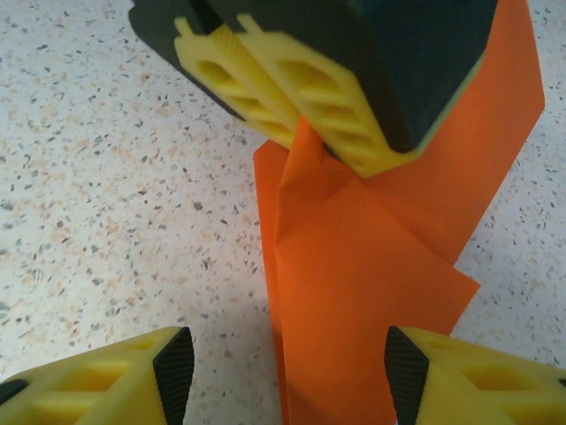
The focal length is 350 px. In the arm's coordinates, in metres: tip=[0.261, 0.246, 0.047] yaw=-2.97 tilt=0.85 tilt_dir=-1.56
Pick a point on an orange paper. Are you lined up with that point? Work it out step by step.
Orange paper: pixel (398, 219)
Where the gripper would land if lowered vertically: (270, 347)
Gap right in the picture: about 0.050 m
Gap up in the picture: about 0.049 m
Picture right, in the arm's axes = (cos(yaw), sin(yaw)) = (cos(-2.97), sin(-2.97)) = (-0.985, -0.171)
Picture up, in the arm's axes = (-sin(yaw), cos(yaw)) = (0.171, -0.985)
Move = gap right * picture right + gap up * picture up = 0.050 * (-0.985, -0.171) + 0.049 * (0.171, -0.985) = (-0.041, -0.057) m
Target = tip + move = (0.261, 0.246) + (-0.041, -0.057) = (0.220, 0.189) m
Distance to move = sqrt((-0.041)^2 + (-0.057)^2) = 0.070 m
Lined up (within 0.02 m)? 0.070 >= 0.02, so no
